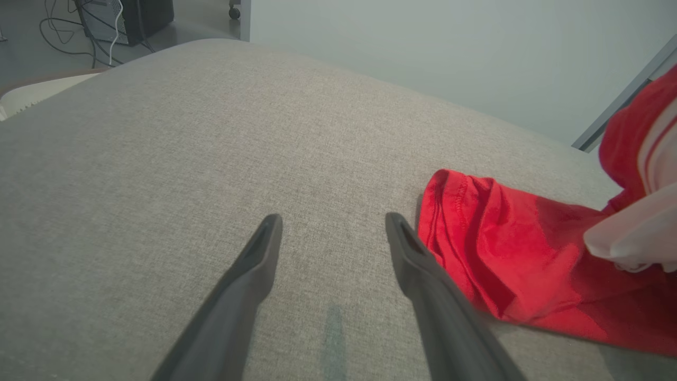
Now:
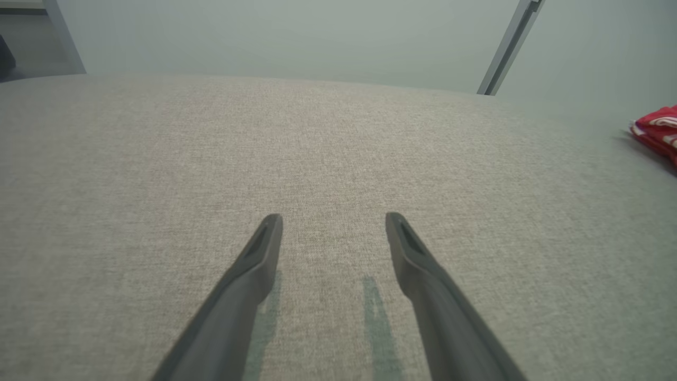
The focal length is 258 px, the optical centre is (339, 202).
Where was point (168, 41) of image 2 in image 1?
[322, 37]
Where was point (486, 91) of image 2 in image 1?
[582, 146]
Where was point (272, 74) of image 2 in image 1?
[391, 83]
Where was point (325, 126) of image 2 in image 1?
[455, 132]
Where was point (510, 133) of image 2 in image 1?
[594, 180]
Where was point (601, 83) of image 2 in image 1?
out of view
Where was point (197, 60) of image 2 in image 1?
[337, 57]
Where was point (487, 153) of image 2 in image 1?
[572, 186]
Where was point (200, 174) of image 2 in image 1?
[382, 137]
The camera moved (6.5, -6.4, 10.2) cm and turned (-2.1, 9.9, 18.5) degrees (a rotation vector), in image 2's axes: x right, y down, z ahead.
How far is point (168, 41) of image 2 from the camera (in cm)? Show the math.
Same point in image 1: (322, 37)
Lens distortion: too large to triangulate
Estimated depth ≈ 52.6 cm
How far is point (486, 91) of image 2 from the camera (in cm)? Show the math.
Same point in image 1: (582, 146)
Lens distortion: too large to triangulate
Estimated depth ≈ 71.7 cm
